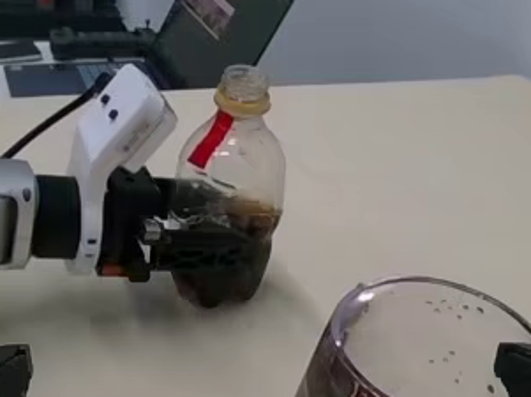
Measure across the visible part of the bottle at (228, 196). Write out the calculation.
Real size ~ 15.4 cm
Edge pixels: (207, 308), (253, 67)
Size in pixels = sqrt((253 - 207)**2 + (308 - 67)**2) = 245 px
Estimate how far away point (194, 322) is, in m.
0.453
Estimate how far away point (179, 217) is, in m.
0.411
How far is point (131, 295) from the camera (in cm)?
46.8
